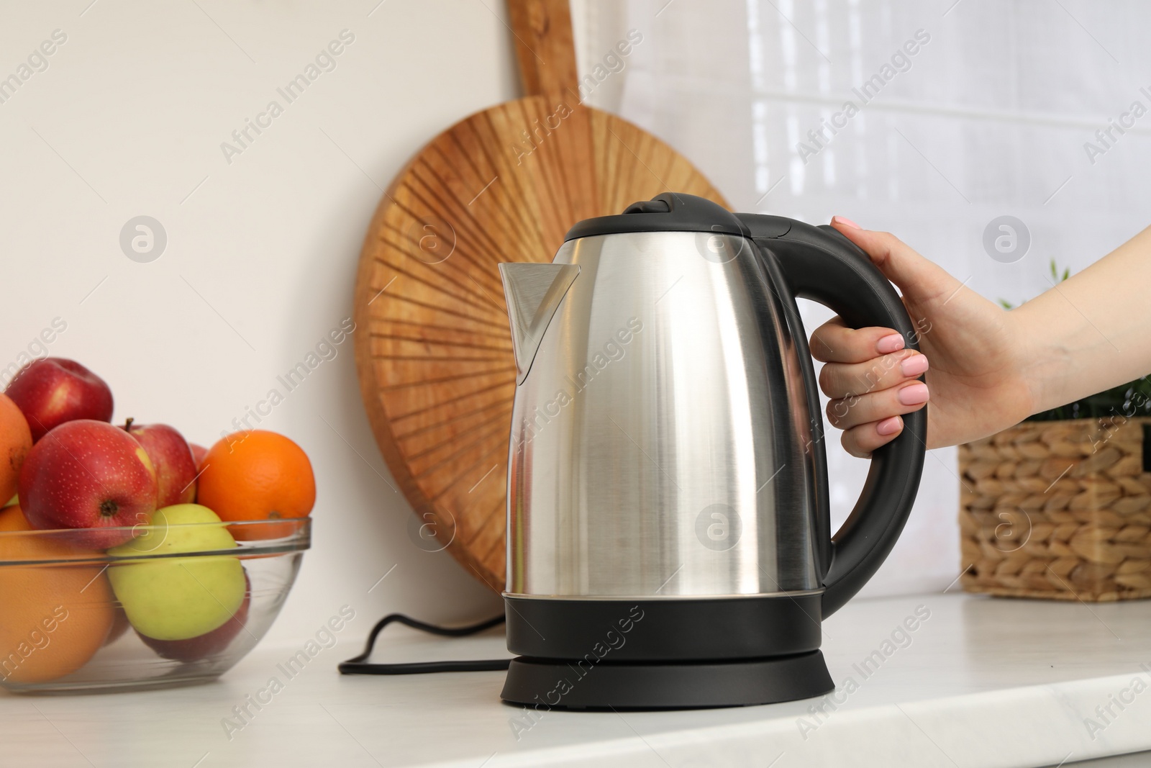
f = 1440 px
* **the orange located at (257, 481) depth (from camera):** 81.1 cm
* **the electric kettle/the green apple located at (178, 578) farther from lens:** the green apple
* **point (565, 283) camera distance:** 68.6 cm
* **the red apple located at (88, 483) camera range:** 73.4 cm
* **the black kettle lid depth:** 67.9 cm
